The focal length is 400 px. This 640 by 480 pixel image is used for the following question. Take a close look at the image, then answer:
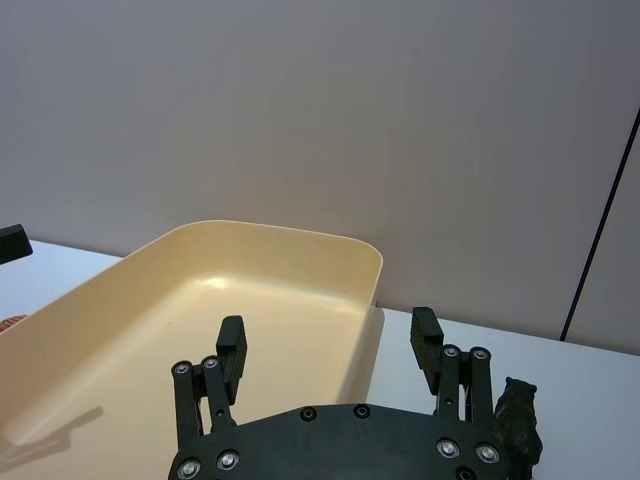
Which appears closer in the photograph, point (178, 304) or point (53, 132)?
point (178, 304)

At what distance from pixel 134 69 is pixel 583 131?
44.6 cm

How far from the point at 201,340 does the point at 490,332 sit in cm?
30.3

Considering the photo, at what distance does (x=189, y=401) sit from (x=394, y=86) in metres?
0.315

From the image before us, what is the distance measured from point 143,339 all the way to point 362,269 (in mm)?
236

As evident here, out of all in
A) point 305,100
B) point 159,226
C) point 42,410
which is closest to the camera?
point 42,410

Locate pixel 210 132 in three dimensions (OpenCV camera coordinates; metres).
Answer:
(-0.119, -0.119, 0.435)

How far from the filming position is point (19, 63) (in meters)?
0.472

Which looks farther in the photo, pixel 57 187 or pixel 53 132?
pixel 57 187

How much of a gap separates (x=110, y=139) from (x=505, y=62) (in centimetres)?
43.9

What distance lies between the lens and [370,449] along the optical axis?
104 mm

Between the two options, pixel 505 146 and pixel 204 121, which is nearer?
pixel 505 146

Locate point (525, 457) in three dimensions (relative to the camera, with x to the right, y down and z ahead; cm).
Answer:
(12.7, 13.3, 23.8)

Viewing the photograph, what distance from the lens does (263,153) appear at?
42.7 centimetres

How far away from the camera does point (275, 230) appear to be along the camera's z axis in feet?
1.499

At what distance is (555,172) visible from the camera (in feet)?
1.132

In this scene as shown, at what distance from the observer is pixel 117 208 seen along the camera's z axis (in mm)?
526

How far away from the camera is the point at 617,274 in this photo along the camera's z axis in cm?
36.7

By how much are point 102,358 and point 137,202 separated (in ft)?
0.724

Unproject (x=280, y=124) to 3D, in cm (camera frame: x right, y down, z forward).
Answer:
(-3.9, -12.0, 40.6)

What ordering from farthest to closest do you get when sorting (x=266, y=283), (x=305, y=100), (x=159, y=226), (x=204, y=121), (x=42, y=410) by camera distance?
(x=159, y=226)
(x=266, y=283)
(x=204, y=121)
(x=305, y=100)
(x=42, y=410)

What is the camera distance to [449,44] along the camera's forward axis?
32.8 centimetres

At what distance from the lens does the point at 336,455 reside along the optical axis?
10.3 cm
